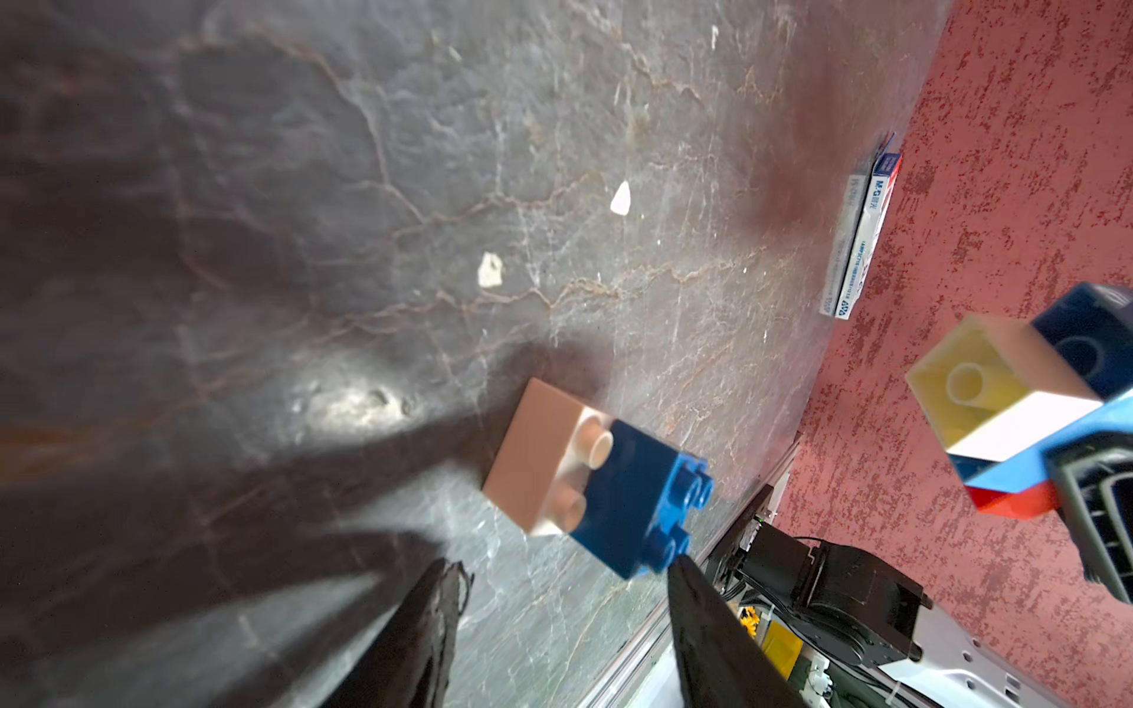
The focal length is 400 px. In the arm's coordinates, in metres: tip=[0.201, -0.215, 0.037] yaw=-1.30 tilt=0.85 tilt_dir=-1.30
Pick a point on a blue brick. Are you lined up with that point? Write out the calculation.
Blue brick: at (638, 496)
Where the gripper would land if lowered straight down: (491, 515)
Gap right in the image: about 0.020 m
Gap up in the image: about 0.014 m
Image right, in the arm's axes = (cos(yaw), sin(yaw)) = (cos(-1.30), sin(-1.30)) = (0.267, -0.964)
Image up, in the arm's axes = (-sin(yaw), cos(yaw)) = (0.964, 0.267)
Move = gap right * image right + gap up * image up = 0.020 * (0.267, -0.964) + 0.014 * (0.964, 0.267) = (0.019, -0.016) m
Goal = tip + move = (0.201, -0.215) + (0.019, -0.016) = (0.220, -0.231) m
Length of the move = sqrt(0.019^2 + (-0.016)^2) = 0.025 m
Lined up (within 0.02 m)? 0.025 >= 0.02, so no
